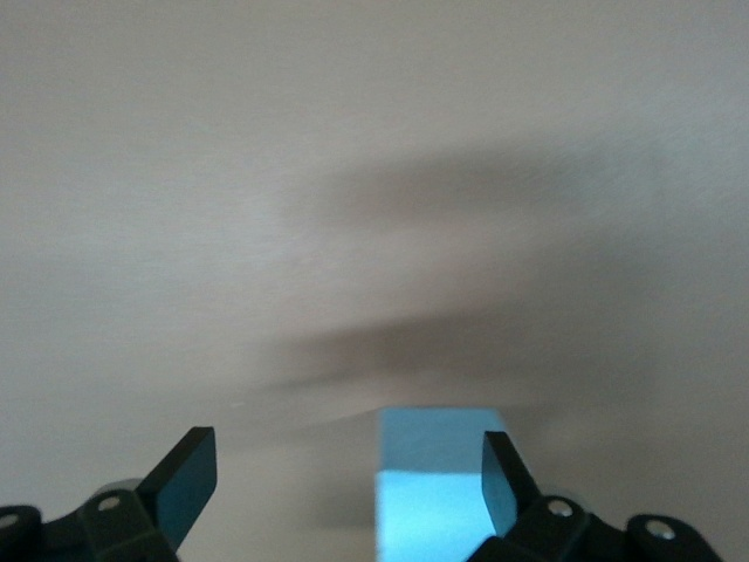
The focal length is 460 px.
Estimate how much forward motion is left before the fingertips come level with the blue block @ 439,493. roughly 1.9 cm
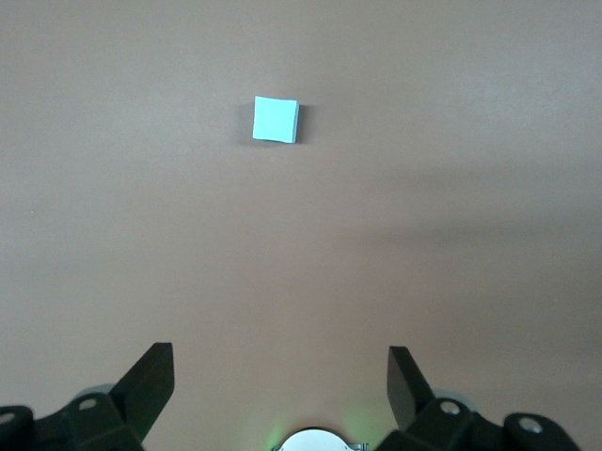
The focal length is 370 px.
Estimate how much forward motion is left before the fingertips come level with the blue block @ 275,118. roughly 39.0 cm
